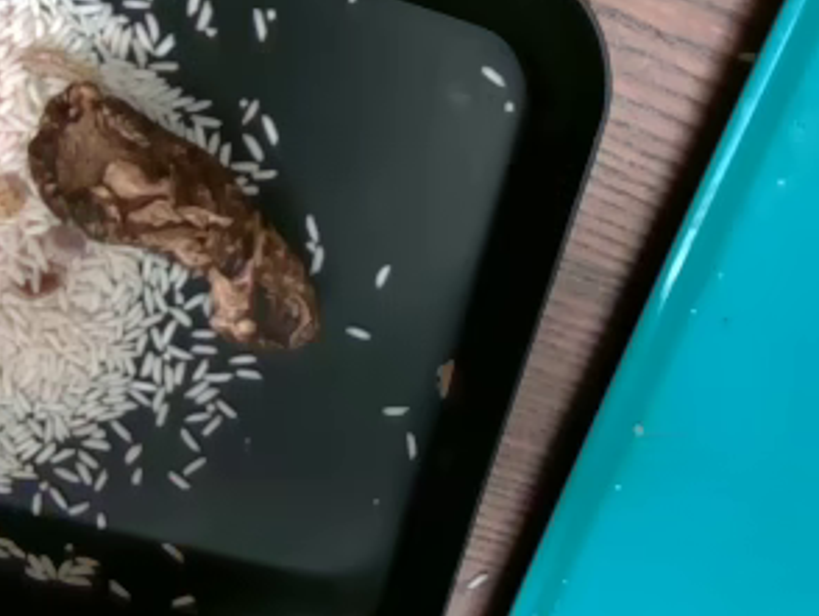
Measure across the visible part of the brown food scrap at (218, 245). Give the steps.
Real span: about 7.0 cm
Edge pixels: (42, 120), (318, 317)
Apparent span = sqrt((318 - 42)^2 + (317 - 120)^2) = 339 px
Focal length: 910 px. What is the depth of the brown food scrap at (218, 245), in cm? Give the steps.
Distance from the camera = focal length * real span / apparent span = 910 * 7.0 / 339 = 18.8 cm
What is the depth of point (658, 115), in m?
0.22
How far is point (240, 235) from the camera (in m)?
0.20
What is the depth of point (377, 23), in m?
0.21
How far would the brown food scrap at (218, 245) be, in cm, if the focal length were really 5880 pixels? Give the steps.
Distance from the camera = focal length * real span / apparent span = 5880 * 7.0 / 339 = 121.4 cm
